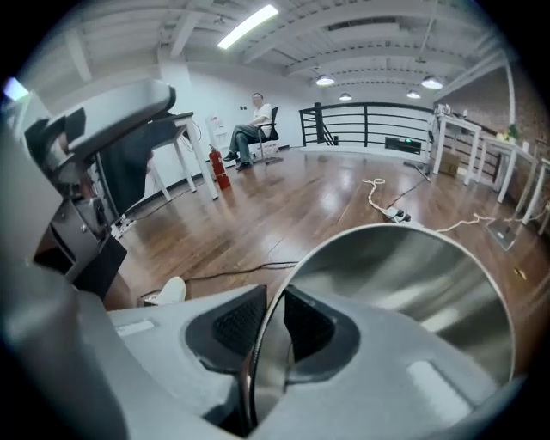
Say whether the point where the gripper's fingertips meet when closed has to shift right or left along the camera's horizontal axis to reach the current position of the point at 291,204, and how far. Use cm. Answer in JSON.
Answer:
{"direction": "right", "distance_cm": 9.2}

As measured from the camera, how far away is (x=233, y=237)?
0.606 metres

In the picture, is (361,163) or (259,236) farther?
(361,163)

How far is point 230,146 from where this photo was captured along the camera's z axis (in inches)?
73.43

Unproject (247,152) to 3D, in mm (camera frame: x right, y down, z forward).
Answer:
(-490, -1087, 1902)

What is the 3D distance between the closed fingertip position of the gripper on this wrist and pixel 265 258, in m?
0.380

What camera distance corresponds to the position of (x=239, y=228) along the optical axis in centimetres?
66.4

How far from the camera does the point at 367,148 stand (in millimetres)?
2055

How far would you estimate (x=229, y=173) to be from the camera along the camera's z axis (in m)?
2.025

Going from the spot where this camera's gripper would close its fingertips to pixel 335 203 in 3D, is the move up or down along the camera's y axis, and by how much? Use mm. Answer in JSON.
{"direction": "up", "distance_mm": 153}

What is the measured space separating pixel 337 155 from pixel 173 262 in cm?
243.5

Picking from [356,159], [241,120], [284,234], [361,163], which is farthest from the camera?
[241,120]

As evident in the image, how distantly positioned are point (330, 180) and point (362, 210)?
0.488m

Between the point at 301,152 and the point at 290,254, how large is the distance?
2.800 metres

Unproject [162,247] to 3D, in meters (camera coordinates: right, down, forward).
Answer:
(-0.708, 0.165, 0.636)

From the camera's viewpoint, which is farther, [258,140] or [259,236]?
[258,140]

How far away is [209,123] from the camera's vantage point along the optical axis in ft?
6.635

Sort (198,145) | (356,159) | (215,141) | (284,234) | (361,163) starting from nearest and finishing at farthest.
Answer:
(284,234) < (198,145) < (361,163) < (356,159) < (215,141)

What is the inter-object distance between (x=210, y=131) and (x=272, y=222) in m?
2.714

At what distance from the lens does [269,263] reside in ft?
1.477

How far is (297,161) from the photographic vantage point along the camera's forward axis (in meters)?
1.832

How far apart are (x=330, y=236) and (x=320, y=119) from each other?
376.6cm

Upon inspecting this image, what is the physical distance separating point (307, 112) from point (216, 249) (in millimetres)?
3332

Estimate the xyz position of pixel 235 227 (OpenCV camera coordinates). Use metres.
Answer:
(-0.231, 0.037, 0.679)

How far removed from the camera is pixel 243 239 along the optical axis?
58.3 centimetres

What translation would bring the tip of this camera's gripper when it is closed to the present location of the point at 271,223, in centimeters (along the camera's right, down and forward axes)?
(-2.2, -3.6, 54.0)
